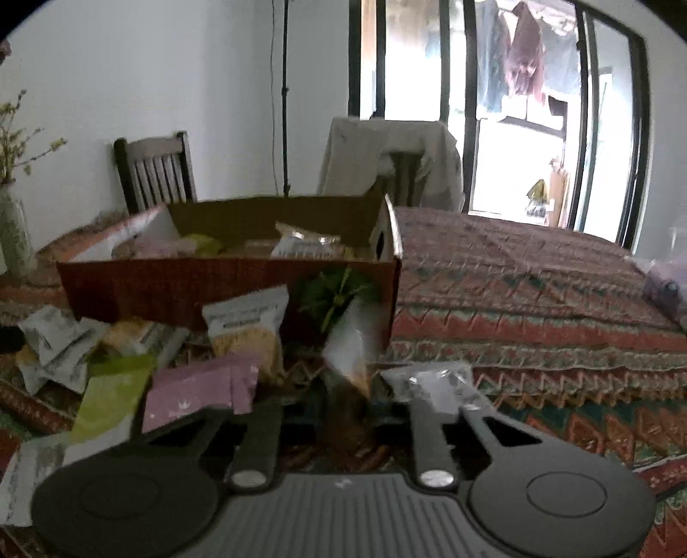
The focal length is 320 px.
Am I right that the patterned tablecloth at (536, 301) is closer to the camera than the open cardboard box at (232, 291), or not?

No.

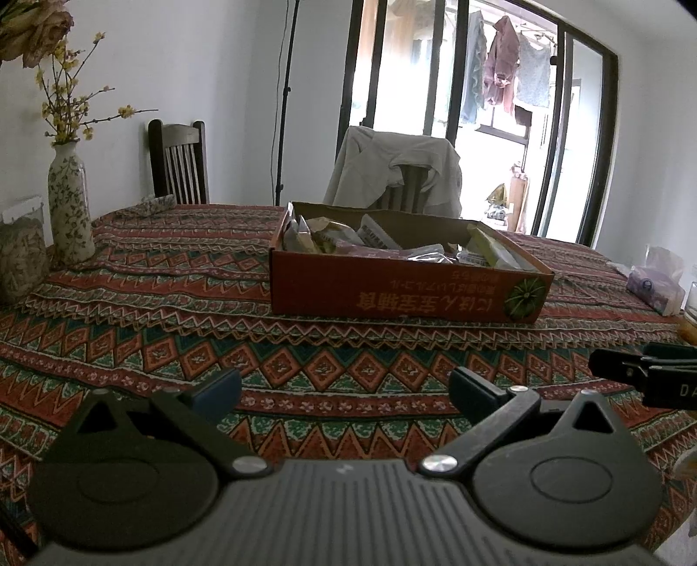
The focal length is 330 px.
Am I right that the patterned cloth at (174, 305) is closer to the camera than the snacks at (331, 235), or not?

Yes.

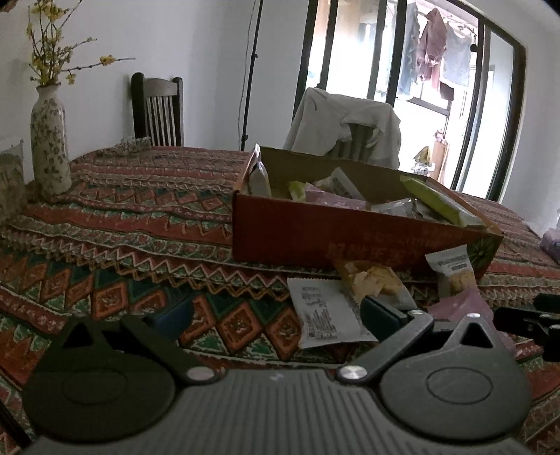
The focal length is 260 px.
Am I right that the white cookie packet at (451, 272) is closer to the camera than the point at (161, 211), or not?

Yes.

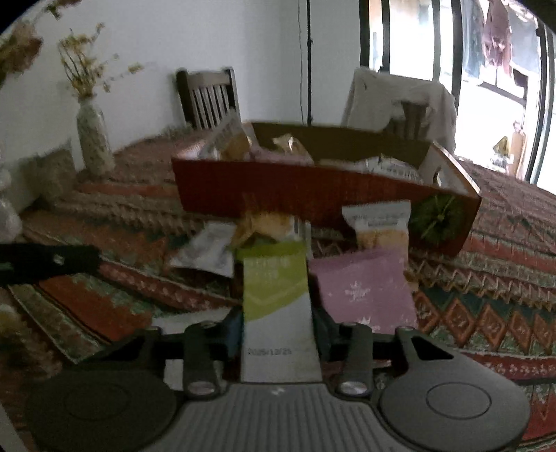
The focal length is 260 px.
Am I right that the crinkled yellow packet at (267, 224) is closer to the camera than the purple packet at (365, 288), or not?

No.

